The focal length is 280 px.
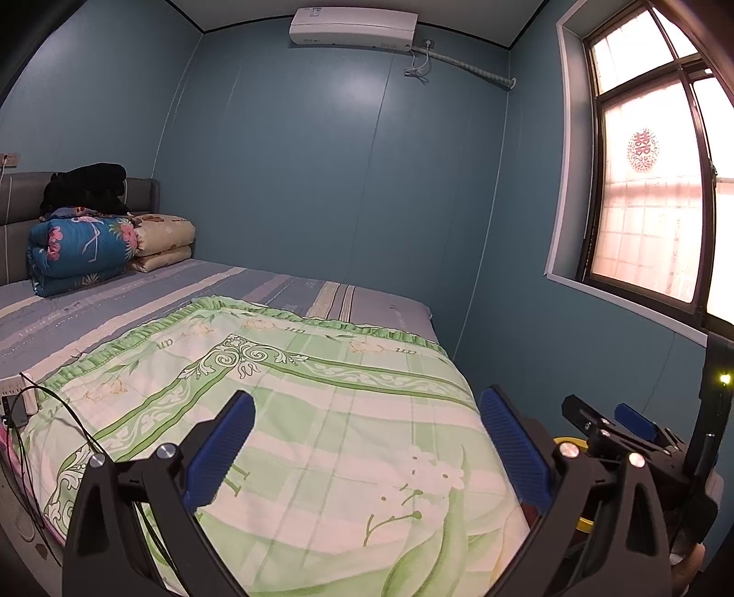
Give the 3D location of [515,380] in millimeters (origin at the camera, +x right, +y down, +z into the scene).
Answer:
(628, 288, 1055)

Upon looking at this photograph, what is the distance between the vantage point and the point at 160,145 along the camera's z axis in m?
1.614

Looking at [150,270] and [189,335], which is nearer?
[189,335]

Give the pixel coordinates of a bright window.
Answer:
(651,193)

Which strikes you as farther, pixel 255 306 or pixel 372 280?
pixel 372 280

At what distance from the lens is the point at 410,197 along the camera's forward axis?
65.87 inches

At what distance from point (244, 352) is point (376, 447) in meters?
0.424

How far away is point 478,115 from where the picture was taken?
146.8 centimetres

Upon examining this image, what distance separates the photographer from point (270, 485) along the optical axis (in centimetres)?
33.4

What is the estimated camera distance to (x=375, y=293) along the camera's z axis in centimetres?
175.8

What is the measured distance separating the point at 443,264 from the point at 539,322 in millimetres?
898

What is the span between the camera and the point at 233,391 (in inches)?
20.91

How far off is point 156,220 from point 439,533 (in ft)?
6.858

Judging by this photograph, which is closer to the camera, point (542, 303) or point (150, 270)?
point (542, 303)

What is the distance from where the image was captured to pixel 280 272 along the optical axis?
186.5cm

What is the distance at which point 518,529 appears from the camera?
0.289 meters

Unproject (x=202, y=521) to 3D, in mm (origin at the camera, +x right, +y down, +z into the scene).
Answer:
(-207, 262, 233)

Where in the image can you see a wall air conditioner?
(353, 26)

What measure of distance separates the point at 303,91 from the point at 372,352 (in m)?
1.856
